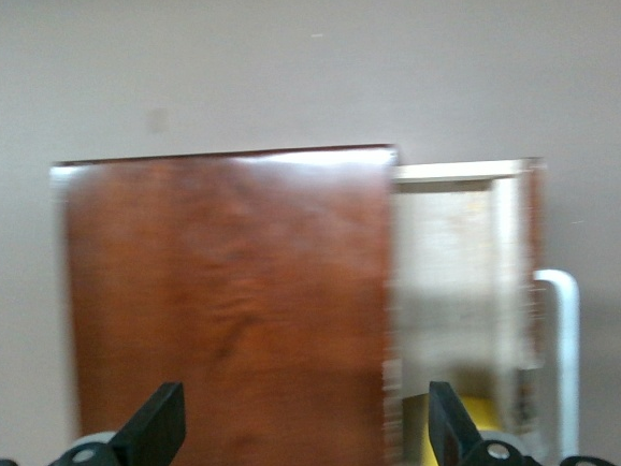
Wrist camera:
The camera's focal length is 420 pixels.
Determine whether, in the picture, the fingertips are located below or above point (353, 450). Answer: The fingertips appear above point (353, 450) in the picture.
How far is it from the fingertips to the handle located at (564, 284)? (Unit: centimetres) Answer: About 23.6 cm straight-line.
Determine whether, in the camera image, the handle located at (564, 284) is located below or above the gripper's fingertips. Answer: The handle located at (564, 284) appears above the gripper's fingertips in the camera image.
